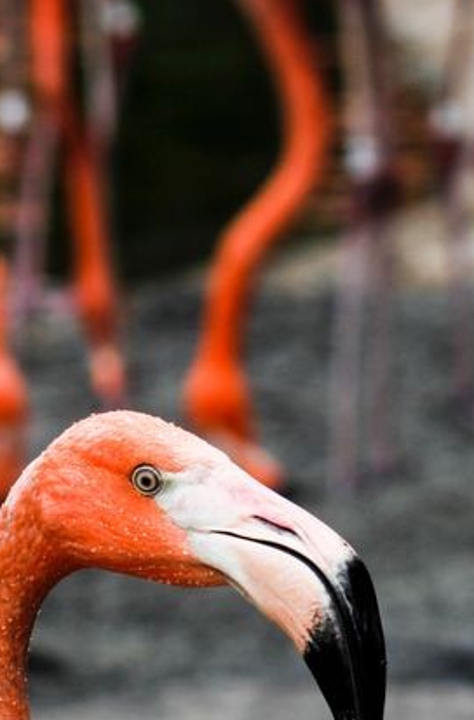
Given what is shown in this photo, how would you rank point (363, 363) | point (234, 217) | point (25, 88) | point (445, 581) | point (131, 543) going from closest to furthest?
point (131, 543) < point (445, 581) < point (363, 363) < point (234, 217) < point (25, 88)

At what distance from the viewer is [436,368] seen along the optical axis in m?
12.8

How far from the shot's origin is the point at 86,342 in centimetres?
1335

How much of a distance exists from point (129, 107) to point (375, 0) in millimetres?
6975

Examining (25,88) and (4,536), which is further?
(25,88)

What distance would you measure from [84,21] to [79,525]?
17413mm

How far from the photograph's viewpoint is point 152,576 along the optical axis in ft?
12.6

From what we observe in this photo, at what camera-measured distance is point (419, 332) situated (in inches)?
527

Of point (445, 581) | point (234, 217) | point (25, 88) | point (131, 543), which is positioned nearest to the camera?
point (131, 543)

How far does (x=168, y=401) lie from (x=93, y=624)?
229 centimetres

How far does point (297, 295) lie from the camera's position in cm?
1426

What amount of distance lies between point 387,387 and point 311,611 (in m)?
8.27

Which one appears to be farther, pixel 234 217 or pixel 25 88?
pixel 25 88

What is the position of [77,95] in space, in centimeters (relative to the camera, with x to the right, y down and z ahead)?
(-54, -90, 1874)

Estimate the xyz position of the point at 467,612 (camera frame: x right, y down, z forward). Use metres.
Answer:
(0.42, 0.46, 9.96)

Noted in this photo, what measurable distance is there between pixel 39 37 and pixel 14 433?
2.05m

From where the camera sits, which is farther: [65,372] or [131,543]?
[65,372]

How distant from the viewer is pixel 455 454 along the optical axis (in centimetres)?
1158

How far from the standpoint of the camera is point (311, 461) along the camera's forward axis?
460 inches

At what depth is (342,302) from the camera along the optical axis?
1341cm

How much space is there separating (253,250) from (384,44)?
0.52m

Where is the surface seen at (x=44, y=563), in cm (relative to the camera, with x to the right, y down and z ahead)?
(-14, 15, 393)

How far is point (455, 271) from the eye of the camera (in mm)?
11921
